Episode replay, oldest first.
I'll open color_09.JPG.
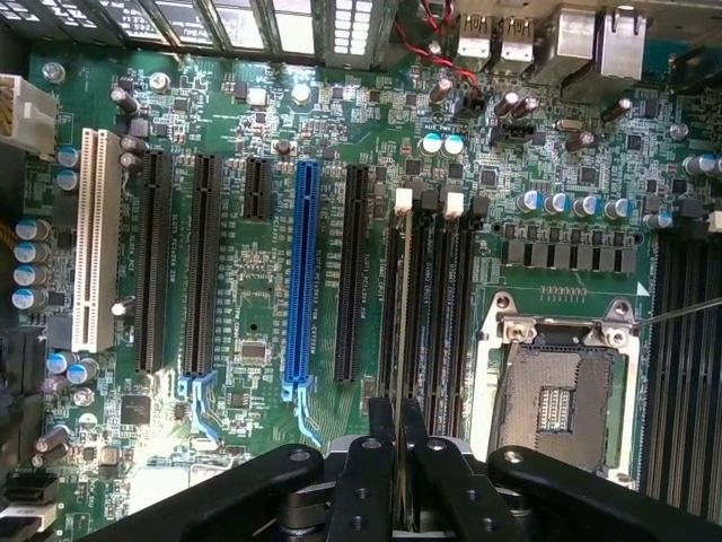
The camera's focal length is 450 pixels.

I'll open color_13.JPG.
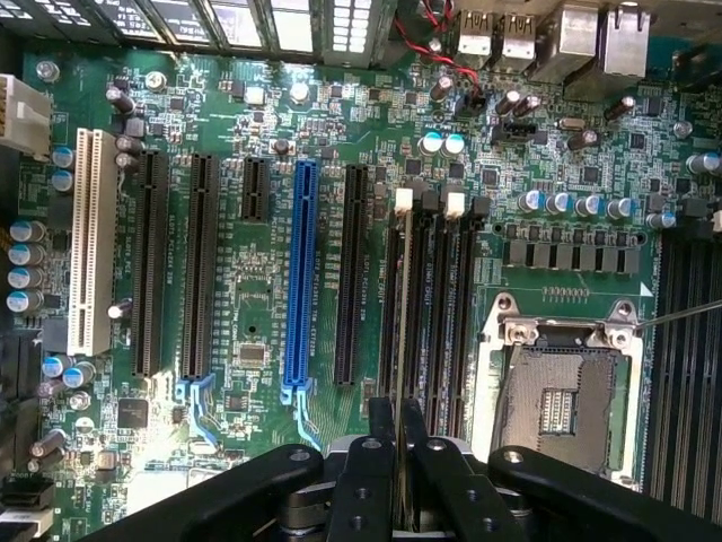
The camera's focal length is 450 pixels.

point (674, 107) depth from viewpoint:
19.7 cm
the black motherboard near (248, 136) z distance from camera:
18.4 cm
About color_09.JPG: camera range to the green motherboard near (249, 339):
18.9 cm
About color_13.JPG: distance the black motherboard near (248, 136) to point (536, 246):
13.0 cm
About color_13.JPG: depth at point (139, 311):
17.5 cm
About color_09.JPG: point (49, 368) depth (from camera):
17.4 cm
